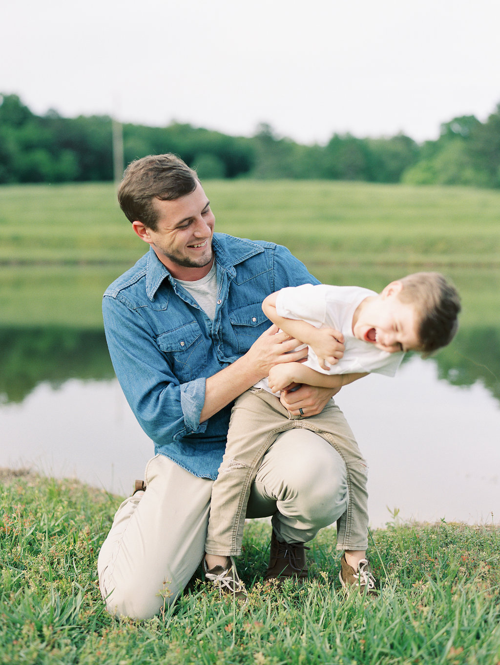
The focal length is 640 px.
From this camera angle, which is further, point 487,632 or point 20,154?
point 20,154

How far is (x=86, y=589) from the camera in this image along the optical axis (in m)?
2.29

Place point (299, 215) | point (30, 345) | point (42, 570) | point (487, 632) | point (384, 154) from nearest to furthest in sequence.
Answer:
point (487, 632) → point (42, 570) → point (30, 345) → point (299, 215) → point (384, 154)

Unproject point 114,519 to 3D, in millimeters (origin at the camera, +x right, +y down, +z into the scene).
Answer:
(-557, 771, 2656)

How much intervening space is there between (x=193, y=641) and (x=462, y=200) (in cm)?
2977

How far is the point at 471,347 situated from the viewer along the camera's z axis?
8.13 meters

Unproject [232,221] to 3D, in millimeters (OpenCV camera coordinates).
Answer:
(-722, -4500, 26062)

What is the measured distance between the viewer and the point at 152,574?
7.64 feet

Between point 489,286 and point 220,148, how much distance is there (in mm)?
36480

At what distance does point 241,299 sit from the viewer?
274cm

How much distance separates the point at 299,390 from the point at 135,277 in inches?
33.2

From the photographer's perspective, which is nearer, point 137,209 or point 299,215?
point 137,209

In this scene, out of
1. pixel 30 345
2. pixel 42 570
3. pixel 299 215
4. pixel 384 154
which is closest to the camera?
pixel 42 570

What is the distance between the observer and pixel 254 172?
151 ft

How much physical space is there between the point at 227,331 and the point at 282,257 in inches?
16.8

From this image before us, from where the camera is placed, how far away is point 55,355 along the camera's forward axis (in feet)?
26.8

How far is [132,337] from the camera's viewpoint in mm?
2557

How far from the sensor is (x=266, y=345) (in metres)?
2.44

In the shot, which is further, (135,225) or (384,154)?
(384,154)

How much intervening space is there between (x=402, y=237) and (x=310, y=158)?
21.4 m

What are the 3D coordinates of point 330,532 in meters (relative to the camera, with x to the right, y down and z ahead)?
(0.40, 1.00, 3.22)

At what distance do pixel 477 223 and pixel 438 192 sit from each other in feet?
23.3

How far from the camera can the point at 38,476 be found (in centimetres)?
392
